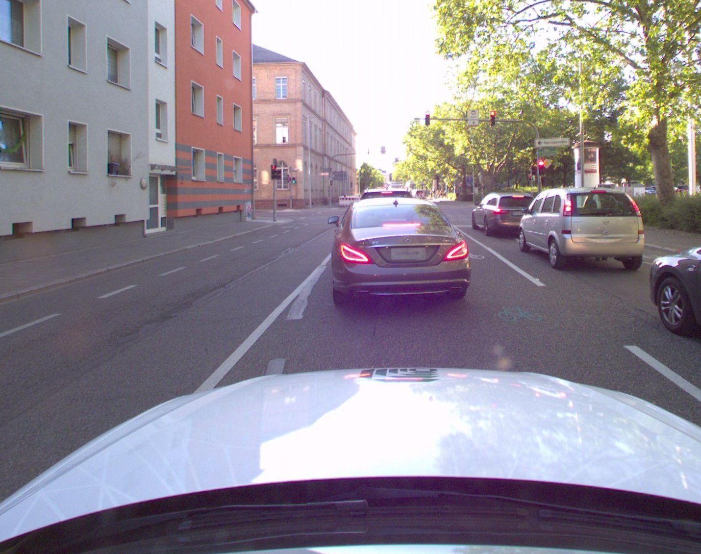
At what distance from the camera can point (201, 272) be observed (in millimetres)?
10053

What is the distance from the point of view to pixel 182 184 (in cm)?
1897

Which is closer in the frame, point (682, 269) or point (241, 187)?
point (682, 269)

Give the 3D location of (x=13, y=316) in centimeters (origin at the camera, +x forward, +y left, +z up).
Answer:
(707, 451, -46)

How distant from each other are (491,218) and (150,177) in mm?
12016

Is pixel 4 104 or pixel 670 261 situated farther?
pixel 4 104

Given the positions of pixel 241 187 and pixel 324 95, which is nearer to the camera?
pixel 241 187

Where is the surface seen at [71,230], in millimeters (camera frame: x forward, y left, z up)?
(13476, 7429, 1337)

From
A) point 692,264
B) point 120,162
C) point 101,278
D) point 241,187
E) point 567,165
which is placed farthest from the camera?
point 567,165

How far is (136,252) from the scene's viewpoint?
13.5m

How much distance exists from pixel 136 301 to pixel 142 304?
0.34 metres

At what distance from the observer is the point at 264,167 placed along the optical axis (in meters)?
44.5

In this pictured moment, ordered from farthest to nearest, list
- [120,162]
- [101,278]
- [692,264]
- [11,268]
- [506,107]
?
[506,107]
[120,162]
[11,268]
[101,278]
[692,264]

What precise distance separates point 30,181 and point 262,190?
33.9 meters

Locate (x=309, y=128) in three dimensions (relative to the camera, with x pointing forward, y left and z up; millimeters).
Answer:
(43660, 3879, 13908)

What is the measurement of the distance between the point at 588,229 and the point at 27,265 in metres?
11.8

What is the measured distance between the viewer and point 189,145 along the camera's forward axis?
1949 centimetres

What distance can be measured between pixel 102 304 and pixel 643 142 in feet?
64.3

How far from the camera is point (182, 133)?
18.8m

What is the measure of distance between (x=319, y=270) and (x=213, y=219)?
1450 centimetres

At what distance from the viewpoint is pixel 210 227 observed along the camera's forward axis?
2131 cm

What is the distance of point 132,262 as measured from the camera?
11824mm

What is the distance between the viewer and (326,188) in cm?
5651
